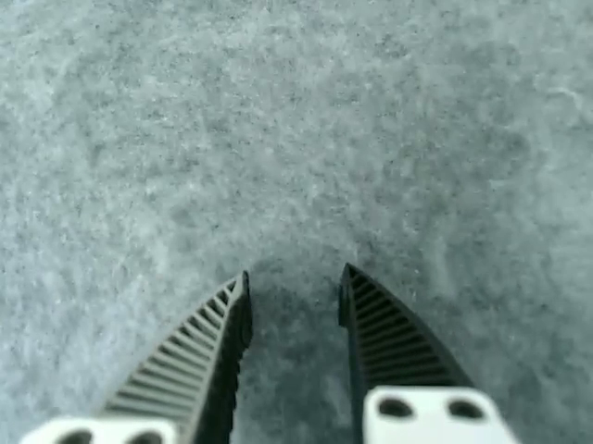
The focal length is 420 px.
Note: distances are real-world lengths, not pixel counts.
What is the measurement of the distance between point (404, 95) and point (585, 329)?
0.100 metres

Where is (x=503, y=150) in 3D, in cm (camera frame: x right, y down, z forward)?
(7.4, -2.6, 14.9)

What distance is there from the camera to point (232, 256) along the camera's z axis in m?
0.149

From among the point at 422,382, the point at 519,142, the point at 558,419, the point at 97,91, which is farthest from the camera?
the point at 97,91

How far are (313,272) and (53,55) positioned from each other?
0.490ft

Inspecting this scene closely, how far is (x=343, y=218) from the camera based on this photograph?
146 mm

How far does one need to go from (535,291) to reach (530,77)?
0.078 metres

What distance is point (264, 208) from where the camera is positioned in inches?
5.95

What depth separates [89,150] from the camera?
16.7cm

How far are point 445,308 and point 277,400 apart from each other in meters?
0.062

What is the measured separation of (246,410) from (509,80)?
0.488ft

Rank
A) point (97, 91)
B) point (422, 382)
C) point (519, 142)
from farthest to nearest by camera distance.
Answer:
point (97, 91) > point (519, 142) > point (422, 382)

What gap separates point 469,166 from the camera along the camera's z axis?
0.490 ft

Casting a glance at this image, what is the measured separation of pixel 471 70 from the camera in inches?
6.22

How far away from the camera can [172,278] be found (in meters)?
0.149

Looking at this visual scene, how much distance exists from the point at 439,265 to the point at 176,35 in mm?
142

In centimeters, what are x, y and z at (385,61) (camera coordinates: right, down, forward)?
(3.5, -6.3, 16.4)

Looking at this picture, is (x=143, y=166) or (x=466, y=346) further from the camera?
(x=143, y=166)

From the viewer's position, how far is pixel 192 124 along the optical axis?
16.3 centimetres

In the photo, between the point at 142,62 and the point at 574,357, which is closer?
the point at 574,357

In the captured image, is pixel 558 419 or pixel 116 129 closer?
pixel 558 419

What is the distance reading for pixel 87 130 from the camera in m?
0.168

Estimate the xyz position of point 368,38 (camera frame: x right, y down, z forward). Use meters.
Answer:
(0.029, -0.074, 0.167)
